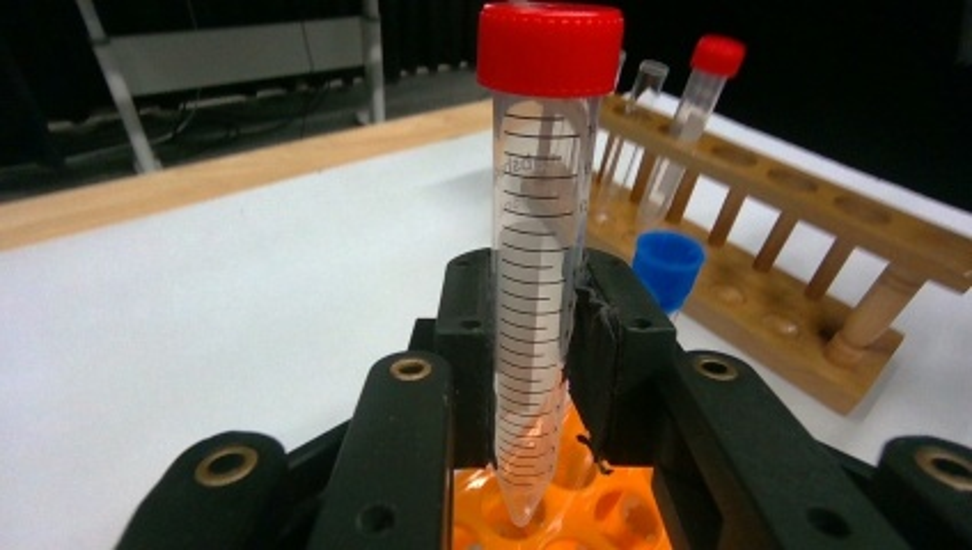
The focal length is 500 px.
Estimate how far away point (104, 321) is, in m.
0.24
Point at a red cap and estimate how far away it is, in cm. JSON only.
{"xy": [720, 51], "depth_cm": 22.0}
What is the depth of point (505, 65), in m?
0.06
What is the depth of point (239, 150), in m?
1.66
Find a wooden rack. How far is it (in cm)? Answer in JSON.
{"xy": [821, 340], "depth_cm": 24.8}
